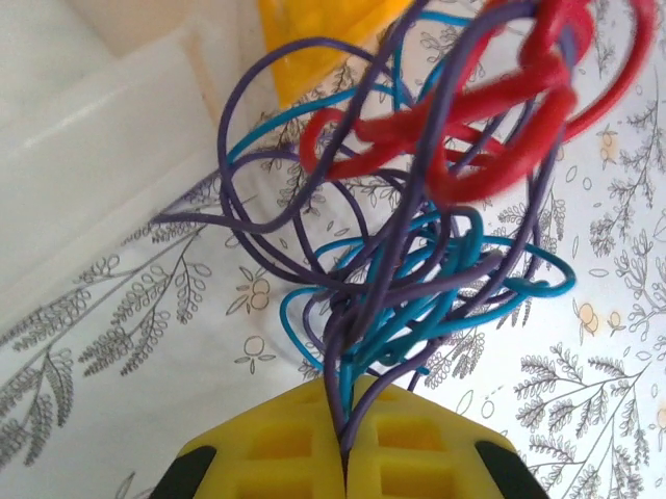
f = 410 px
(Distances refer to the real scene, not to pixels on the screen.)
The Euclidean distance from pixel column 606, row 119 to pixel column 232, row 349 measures 21 centimeters.
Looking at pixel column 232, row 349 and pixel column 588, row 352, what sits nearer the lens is pixel column 232, row 349.
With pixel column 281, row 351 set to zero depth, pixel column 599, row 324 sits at 6 centimeters.
